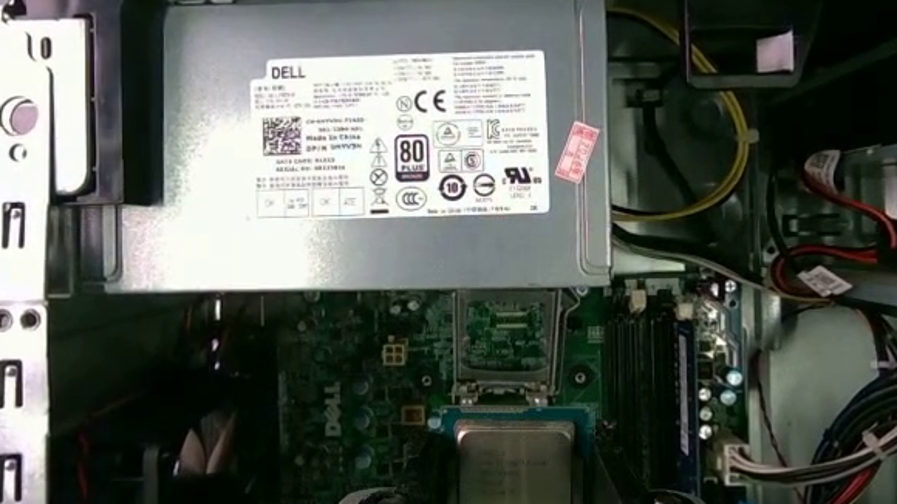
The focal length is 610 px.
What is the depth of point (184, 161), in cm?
16.0
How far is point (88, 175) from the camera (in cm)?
14.8
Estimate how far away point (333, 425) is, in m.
0.299
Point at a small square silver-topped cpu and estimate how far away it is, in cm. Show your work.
Position in the image: (514, 463)
Opposite edges: (458, 485), (571, 485)
Apparent size = 571 − 458 = 113 px
True size ≈ 2.8 cm
Depth = focal length × true size ÷ apparent size = 610 × 2.8 ÷ 113 = 15.1 cm
